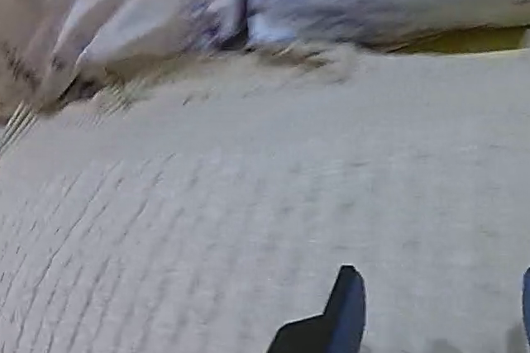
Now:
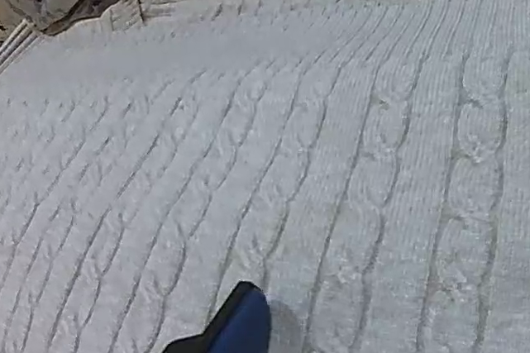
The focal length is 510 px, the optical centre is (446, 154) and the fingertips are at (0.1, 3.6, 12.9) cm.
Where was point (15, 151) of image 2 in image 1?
[28, 215]
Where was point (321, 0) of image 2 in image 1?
[267, 88]
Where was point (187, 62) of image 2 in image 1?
[165, 142]
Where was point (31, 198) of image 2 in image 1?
[46, 251]
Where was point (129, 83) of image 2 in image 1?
[119, 160]
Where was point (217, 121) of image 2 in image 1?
[188, 189]
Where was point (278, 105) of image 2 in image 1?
[233, 174]
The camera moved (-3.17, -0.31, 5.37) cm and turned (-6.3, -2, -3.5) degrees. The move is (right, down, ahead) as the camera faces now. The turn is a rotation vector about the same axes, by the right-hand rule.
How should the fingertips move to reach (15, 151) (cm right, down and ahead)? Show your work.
In image 1: (28, 215)
Lens distortion: too large to triangulate
Depth by eye ≈ 16.8 cm
Right of the camera ≈ -19.4 cm
Down from the camera ≈ -0.1 cm
From the fingertips = (right, down, depth) - fingertips = (-19.4, -0.1, 16.8) - (0.1, 3.6, 12.9) = (-19.5, -3.7, 3.9) cm
Is that point where the fingertips would close? no
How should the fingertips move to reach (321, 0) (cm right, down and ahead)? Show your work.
In image 1: (267, 88)
Lens distortion: too large to triangulate
Depth by eye ≈ 22.5 cm
Right of the camera ≈ -5.9 cm
Down from the camera ≈ -7.2 cm
From the fingertips = (right, down, depth) - fingertips = (-5.9, -7.2, 22.5) - (0.1, 3.6, 12.9) = (-6.0, -10.8, 9.6) cm
Is that point where the fingertips would close? no
